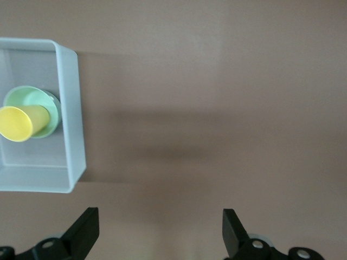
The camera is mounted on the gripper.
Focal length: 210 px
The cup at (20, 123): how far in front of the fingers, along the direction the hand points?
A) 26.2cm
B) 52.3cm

A) 26.2cm

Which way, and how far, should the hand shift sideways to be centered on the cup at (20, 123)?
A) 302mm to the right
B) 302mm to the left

B) 302mm to the left

